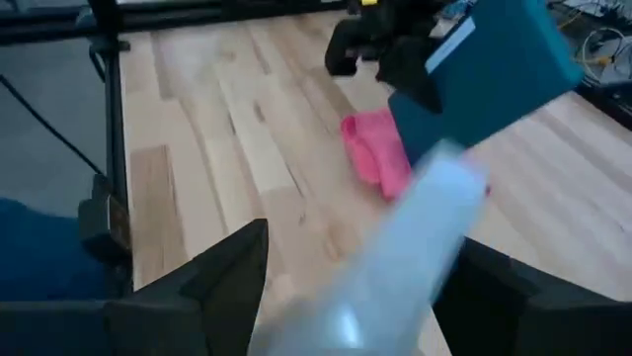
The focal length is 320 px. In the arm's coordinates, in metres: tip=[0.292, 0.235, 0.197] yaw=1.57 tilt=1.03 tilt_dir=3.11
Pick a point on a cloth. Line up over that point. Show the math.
Cloth: at (375, 148)
Spot straight below the gripper: (316, 353)
Gap right in the image ≈ 0.070 m
Gap up in the image ≈ 0.214 m
Image right, in the arm's axes = (cos(yaw), sin(yaw)) = (cos(1.57), sin(1.57)) = (0.001, 1.000)
Image up, in the arm's axes = (-sin(yaw), cos(yaw)) = (-1.000, 0.001)
Move = gap right × image right + gap up × image up = 0.070 × (0.001, 1.000) + 0.214 × (-1.000, 0.001) = (-0.214, 0.070) m
New position = tip + move = (0.292, 0.235) + (-0.214, 0.070) = (0.078, 0.305) m
Distance to move = √((-0.214)² + 0.070²) = 0.225 m
Lined up already (within 0.02 m)? 0.225 ≥ 0.02, so no
